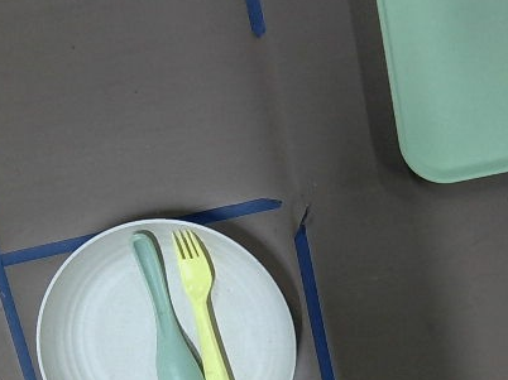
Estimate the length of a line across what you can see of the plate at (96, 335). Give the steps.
Real span ~ 20.1 cm
Opposite edges: (40, 308), (292, 379)
Span in pixels = sqrt((292 - 40)**2 + (379 - 308)**2) = 262 px
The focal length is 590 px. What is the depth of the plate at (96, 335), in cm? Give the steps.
Depth = focal length * real span / span in pixels = 590 * 20.1 / 262 = 45.3 cm
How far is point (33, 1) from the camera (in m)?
0.429
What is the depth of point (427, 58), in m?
0.429
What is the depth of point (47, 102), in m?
0.442
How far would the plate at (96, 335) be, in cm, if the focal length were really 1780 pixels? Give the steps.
Depth = focal length * real span / span in pixels = 1780 * 20.1 / 262 = 136.6 cm
